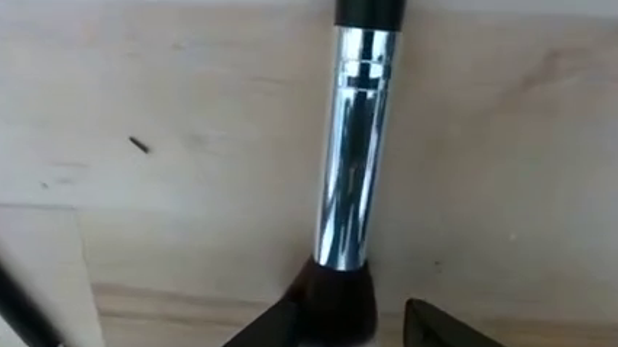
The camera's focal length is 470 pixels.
Operator: how long is the silver ferrule @ (x=364, y=45) actually, not in the image
A. 0.047 meters
B. 0.078 meters
Robot: A
